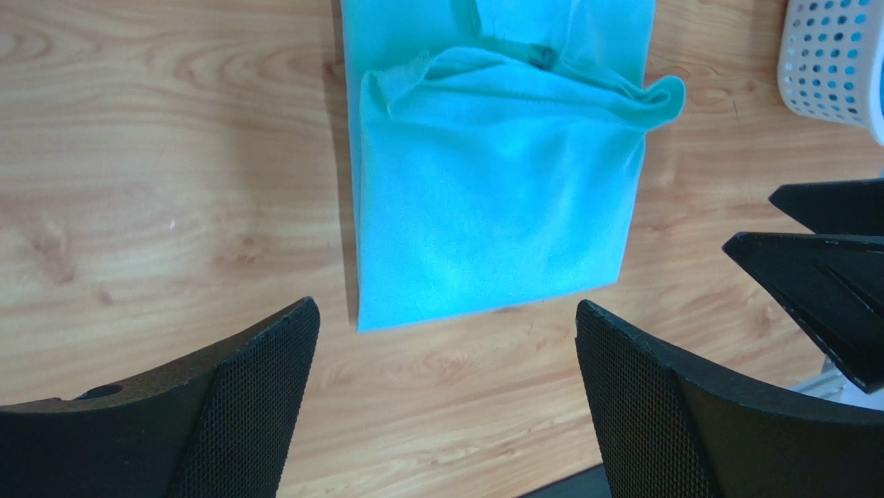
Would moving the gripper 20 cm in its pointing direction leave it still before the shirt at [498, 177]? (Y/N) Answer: N
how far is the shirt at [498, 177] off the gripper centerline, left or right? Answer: Roughly 3.2 cm right for the shirt at [498, 177].
